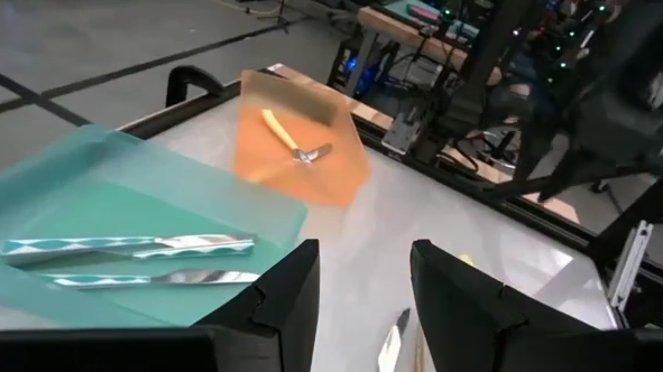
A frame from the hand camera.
[request] camera to point x=361, y=328 longer than camera to point x=445, y=103?
[reply] Nope.
[request] Depth to point x=31, y=327, please. Give it in centimetres.
[reply] 27.9
[request] Out of point x=433, y=31 and point x=217, y=184, which is closer in?
[reply] point x=217, y=184
